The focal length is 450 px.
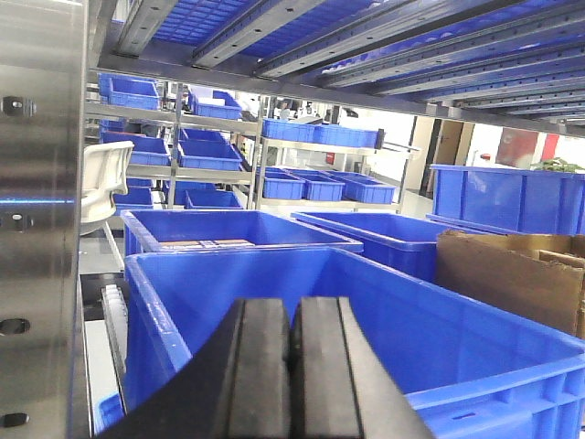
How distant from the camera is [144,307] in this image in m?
0.372

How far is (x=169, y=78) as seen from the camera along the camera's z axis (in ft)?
3.187

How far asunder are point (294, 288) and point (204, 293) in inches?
5.71

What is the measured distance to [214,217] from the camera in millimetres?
1104

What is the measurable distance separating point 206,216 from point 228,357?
3.348 feet

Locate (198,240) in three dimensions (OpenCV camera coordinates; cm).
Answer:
(-20.1, 9.9, 108.6)

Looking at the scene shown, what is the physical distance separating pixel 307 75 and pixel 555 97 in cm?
54.9

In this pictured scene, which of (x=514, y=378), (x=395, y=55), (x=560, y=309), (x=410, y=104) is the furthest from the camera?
(x=410, y=104)

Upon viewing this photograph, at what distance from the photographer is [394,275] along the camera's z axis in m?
0.566

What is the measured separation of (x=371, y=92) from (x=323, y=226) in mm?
363

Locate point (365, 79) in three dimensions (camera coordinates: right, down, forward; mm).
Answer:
(174, -252, 946)

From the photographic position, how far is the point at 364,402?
7.6 cm

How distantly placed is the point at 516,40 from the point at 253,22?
0.382 metres

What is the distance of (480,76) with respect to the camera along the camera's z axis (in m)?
0.895

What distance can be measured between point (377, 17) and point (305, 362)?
621mm

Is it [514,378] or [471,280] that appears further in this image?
[471,280]

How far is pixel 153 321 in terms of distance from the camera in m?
0.356

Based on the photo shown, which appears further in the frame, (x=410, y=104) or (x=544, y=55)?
(x=410, y=104)

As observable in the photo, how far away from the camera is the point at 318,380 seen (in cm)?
8.2

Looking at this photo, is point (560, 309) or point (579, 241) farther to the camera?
point (579, 241)

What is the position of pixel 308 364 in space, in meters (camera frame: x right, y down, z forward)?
(0.005, 0.032, 0.086)

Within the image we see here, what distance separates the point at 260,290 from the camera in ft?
2.225

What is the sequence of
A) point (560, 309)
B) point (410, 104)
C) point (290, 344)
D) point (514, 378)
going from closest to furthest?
point (290, 344) < point (514, 378) < point (560, 309) < point (410, 104)
